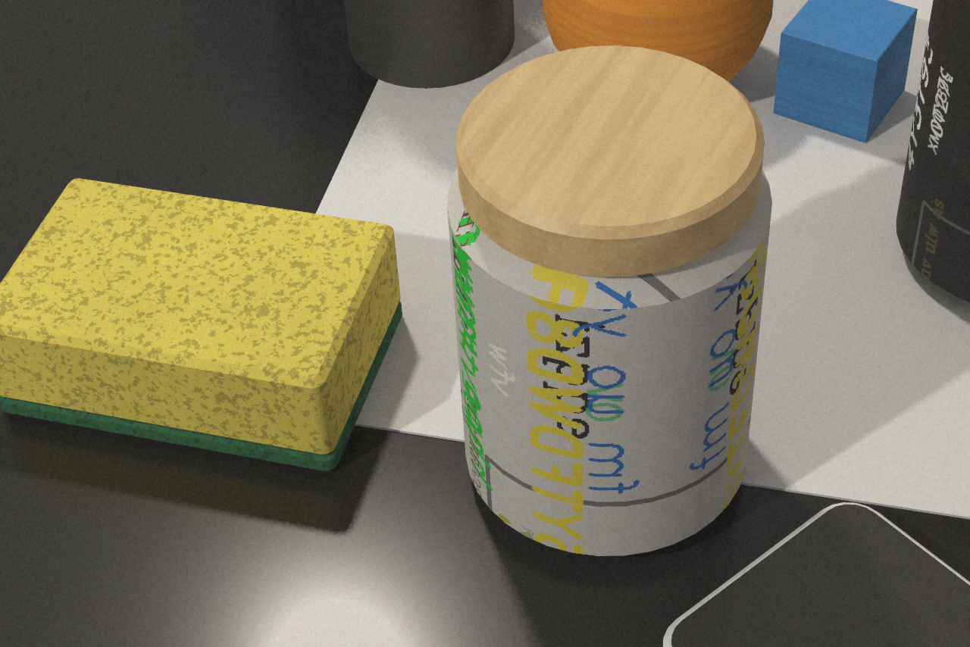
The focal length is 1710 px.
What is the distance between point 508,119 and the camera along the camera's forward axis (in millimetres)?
397

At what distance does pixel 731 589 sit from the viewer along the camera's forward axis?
43.0cm

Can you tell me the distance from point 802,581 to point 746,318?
0.074m

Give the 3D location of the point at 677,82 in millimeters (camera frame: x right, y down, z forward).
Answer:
(45, -57, 404)

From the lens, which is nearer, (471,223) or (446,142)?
(471,223)

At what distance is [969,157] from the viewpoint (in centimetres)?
47.1

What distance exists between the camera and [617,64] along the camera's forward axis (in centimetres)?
41.0

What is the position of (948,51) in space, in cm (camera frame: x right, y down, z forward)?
(12.5, -7.4, 46.1)

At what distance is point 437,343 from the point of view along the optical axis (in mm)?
507

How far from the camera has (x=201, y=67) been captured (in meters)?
0.613

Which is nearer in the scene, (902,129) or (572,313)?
(572,313)

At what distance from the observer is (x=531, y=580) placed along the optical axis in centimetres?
44.5

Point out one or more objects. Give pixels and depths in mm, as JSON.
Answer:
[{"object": "cube", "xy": [844, 64], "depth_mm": 550}, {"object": "jar", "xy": [608, 295], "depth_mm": 379}]

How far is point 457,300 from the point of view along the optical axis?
0.416m

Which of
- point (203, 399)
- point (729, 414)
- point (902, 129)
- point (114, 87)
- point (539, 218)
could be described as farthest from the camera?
point (114, 87)

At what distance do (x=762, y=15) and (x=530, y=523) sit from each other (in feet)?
0.670

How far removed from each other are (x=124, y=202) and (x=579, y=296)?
7.07 inches

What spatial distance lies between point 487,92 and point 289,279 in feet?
0.328
